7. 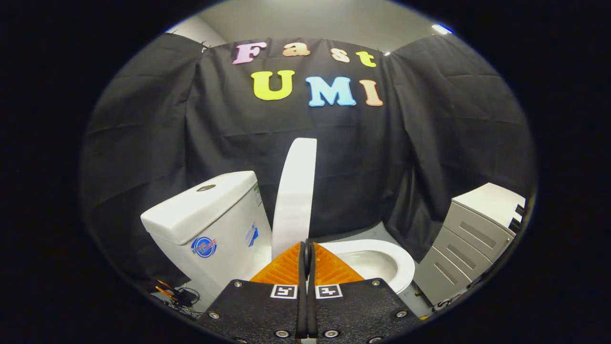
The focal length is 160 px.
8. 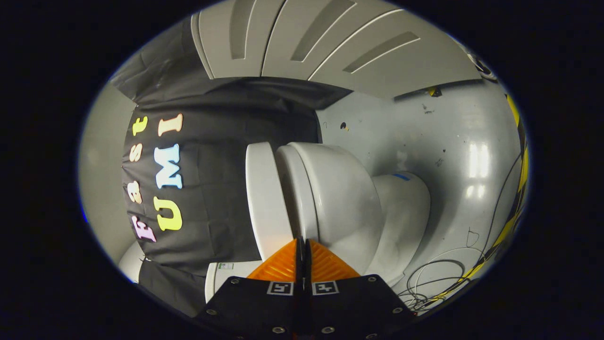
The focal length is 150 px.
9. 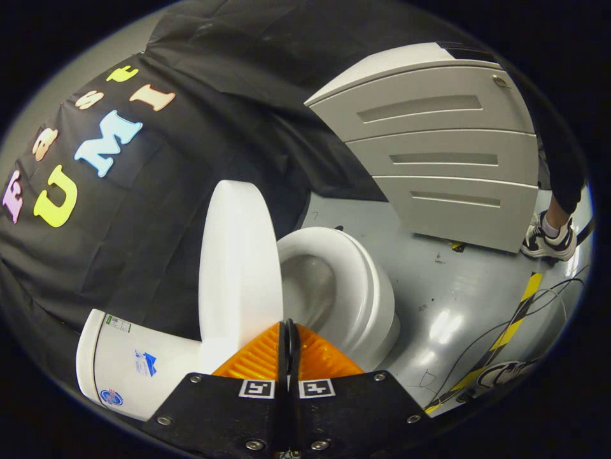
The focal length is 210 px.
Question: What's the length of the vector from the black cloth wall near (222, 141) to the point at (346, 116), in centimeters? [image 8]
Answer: I get 82.4 cm.

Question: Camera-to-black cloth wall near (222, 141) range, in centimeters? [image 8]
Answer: 93.7 cm from the camera.

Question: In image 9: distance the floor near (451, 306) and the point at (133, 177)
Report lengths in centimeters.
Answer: It comes to 136.0 cm.

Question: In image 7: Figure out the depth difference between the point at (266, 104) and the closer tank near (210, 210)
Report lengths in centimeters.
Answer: Looks like 70.0 cm.

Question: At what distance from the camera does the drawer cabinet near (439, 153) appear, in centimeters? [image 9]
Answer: That's 28.5 cm.

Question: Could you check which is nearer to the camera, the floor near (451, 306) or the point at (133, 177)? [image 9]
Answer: The closer one is the floor near (451, 306).

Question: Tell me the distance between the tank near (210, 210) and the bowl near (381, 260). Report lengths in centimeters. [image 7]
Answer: The distance is about 53.1 cm.

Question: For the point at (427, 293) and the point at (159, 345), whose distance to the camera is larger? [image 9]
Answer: The farther one is the point at (427, 293).

